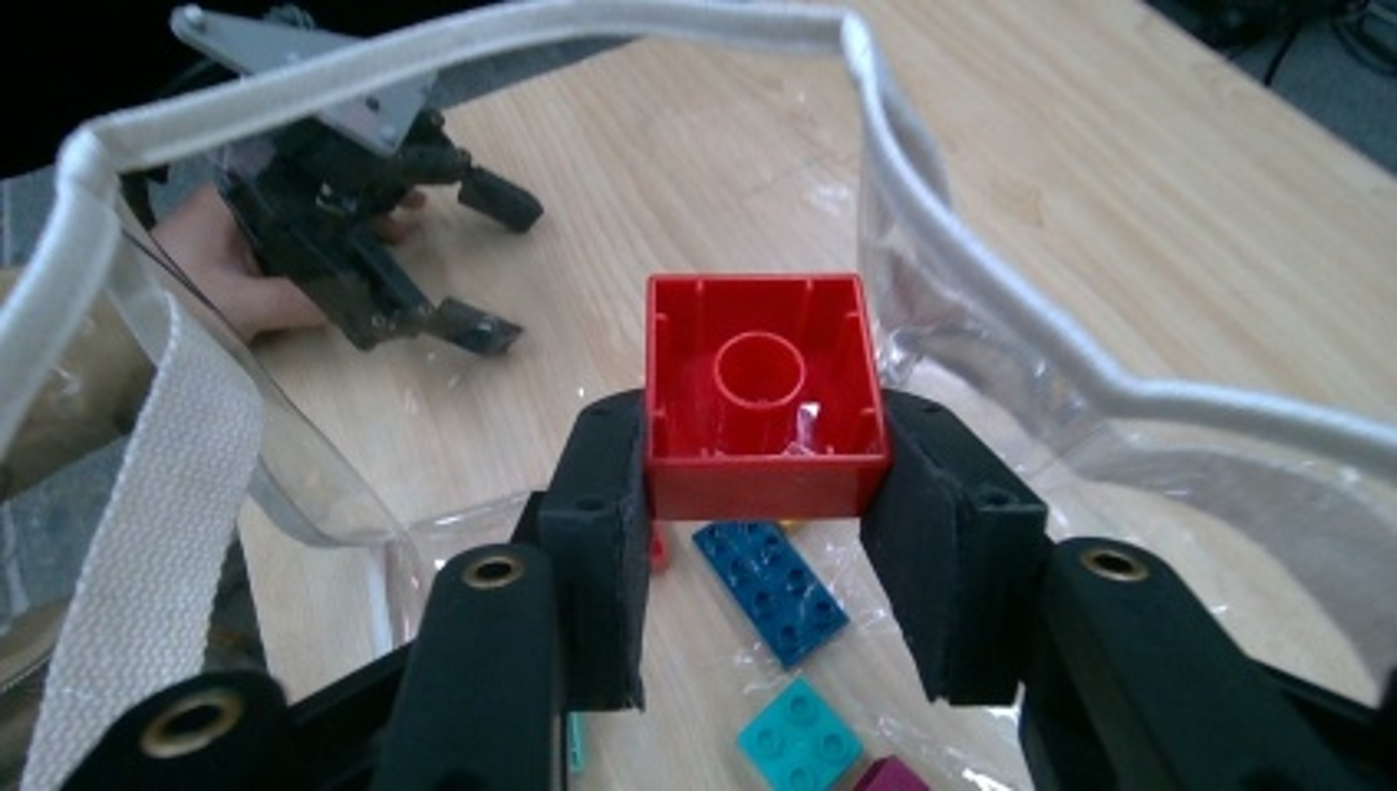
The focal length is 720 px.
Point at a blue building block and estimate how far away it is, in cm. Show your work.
Position in the image: (792, 611)
Edge pixels: (740, 602), (801, 557)
Apparent size = √((801 − 740)² + (602 − 557)²) = 76 px
True size ≈ 3.0 cm
Depth = focal length × true size / apparent size = 720 × 3.0 / 76 = 28.4 cm
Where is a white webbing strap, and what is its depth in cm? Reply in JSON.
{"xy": [133, 637], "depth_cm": 14.5}
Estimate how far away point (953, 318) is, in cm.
15.1
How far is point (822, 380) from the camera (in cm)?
11.7
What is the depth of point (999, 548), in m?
0.072
